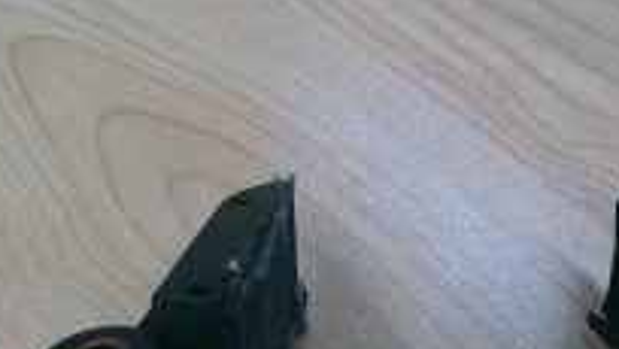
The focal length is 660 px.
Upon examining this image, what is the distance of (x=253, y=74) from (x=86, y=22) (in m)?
0.040

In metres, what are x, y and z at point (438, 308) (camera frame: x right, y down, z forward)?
(0.021, 0.022, 0.105)

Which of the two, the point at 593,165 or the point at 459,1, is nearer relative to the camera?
the point at 593,165

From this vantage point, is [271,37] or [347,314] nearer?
[347,314]

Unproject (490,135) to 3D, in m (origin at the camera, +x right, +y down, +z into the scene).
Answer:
(0.034, -0.007, 0.122)

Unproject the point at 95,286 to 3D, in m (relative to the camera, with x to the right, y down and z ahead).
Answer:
(-0.035, 0.019, 0.114)

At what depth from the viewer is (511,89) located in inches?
5.00

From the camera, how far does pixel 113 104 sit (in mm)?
136

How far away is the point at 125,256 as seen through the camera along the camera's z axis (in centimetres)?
11.7

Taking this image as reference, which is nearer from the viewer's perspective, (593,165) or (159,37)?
(593,165)

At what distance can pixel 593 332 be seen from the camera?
99mm

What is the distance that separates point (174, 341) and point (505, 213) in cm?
6.5

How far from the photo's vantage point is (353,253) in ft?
0.367

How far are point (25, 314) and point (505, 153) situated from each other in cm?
8.7

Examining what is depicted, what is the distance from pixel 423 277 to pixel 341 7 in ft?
0.213

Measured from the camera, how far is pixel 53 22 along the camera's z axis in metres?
0.150

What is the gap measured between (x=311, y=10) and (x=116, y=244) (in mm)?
63

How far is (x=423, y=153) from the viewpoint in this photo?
0.398ft

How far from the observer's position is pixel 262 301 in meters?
0.078

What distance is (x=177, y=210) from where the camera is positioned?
0.396 ft
